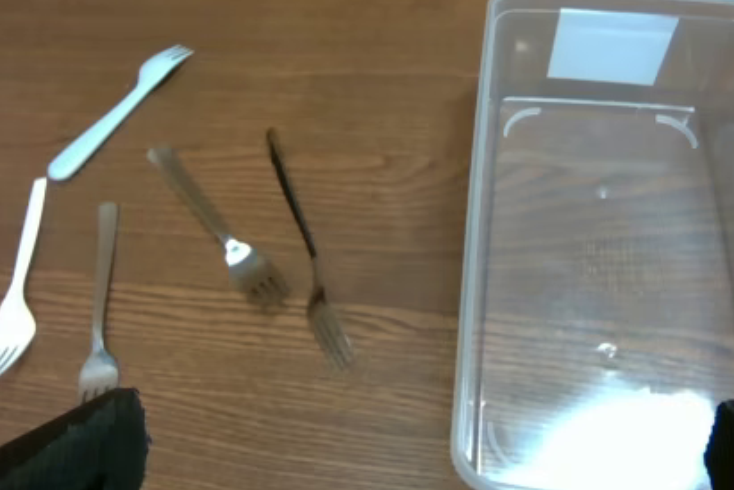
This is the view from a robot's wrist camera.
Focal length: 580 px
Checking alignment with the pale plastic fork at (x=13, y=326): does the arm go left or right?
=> Left
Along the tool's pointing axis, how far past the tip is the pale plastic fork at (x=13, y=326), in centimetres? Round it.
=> 24 cm
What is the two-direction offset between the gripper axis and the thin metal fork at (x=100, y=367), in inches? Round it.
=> Left by 8 in, down by 7 in
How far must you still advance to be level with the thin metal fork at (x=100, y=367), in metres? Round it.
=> 0.21 m
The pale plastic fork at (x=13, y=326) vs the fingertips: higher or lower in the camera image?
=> Higher
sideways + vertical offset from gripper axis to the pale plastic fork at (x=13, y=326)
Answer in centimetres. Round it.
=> Left by 27 cm, down by 16 cm
